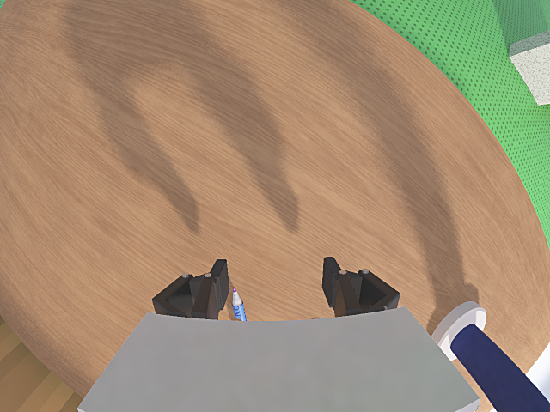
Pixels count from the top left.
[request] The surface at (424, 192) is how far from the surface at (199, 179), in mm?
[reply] Roughly 193mm in a straight line.
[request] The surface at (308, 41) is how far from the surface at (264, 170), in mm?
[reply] Roughly 114mm in a straight line.
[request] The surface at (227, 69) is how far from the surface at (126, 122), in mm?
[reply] Roughly 98mm in a straight line.
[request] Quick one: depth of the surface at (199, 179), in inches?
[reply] About 7.0in from the camera.
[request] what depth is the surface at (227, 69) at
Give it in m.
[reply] The surface at (227, 69) sits about 0.161m away.
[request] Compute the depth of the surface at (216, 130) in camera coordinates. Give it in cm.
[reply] 17.0cm or so.
